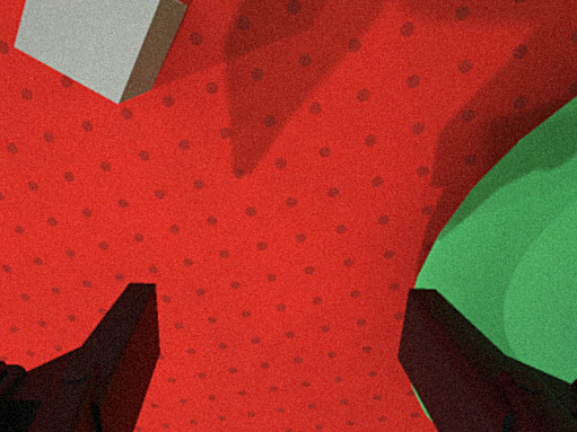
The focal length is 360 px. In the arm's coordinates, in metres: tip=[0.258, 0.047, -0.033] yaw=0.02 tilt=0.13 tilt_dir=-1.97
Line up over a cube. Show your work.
Cube: pixel (96, 19)
Where the gripper would land: (277, 226)
Error right in the picture ≈ -0.053 m
Error up in the picture ≈ 0.078 m
Picture right, in the arm's axes = (cos(yaw), sin(yaw)) = (cos(0.02), sin(0.02)) = (1.000, 0.020)
Picture up, in the arm's axes = (-sin(yaw), cos(yaw)) = (-0.020, 1.000)
Move = error right · picture right + error up · picture up = -0.053 · (1.000, 0.020) + 0.078 · (-0.020, 1.000) = (-0.055, 0.077) m
New position = tip + move = (0.258, 0.047) + (-0.055, 0.077) = (0.203, 0.124) m
Length of the move = √((-0.055)² + 0.077²) = 0.095 m
Lined up before the move (within 0.02 m)? 0.095 ≥ 0.02, so no
